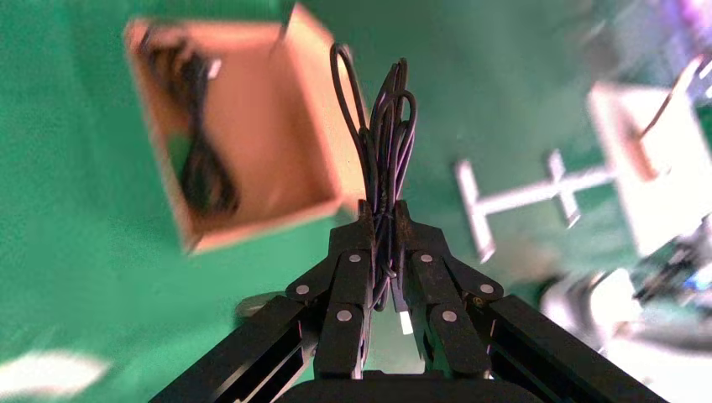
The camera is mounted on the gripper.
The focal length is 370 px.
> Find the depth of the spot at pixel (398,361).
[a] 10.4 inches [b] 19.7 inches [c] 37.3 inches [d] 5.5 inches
[b]
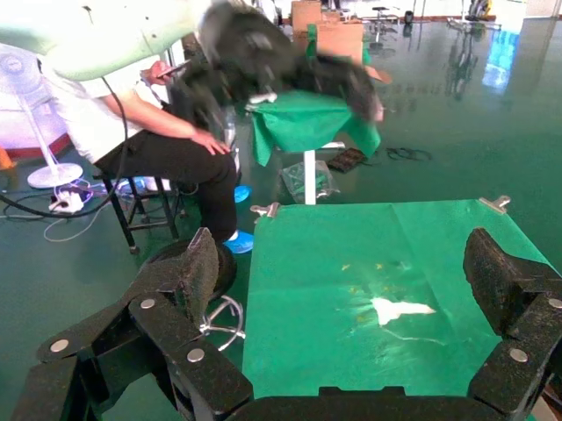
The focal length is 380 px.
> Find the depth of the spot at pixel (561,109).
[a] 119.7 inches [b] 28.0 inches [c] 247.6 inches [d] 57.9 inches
[a]
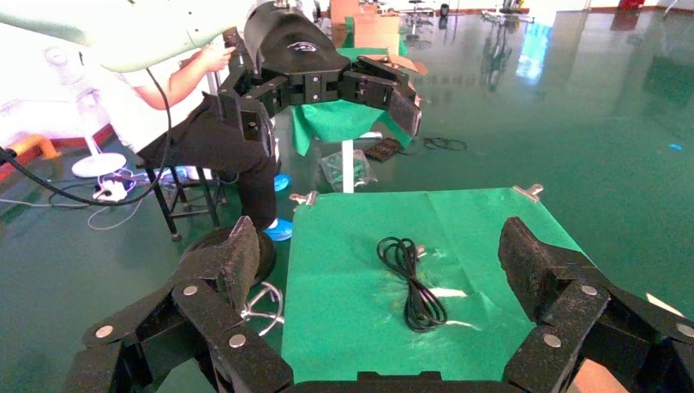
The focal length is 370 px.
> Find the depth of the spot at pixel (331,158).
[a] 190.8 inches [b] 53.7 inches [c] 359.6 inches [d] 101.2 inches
[d]
